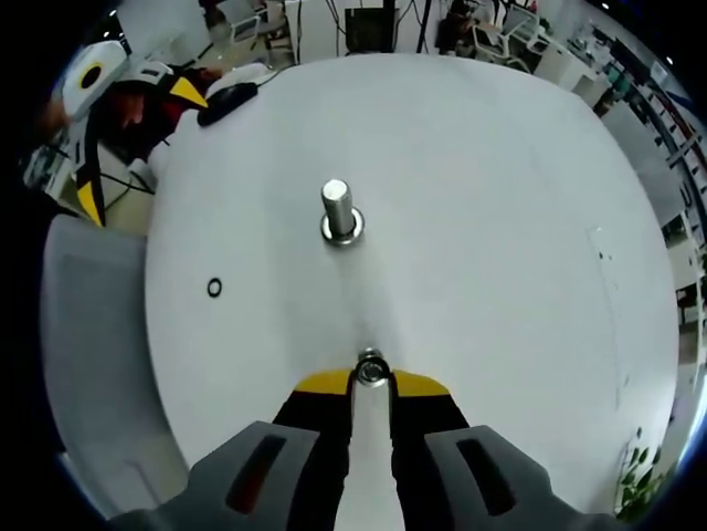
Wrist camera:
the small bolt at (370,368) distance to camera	12.1 cm
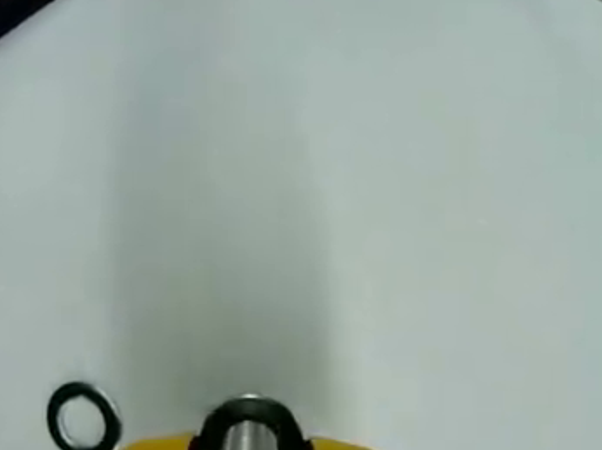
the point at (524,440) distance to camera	13.6 cm
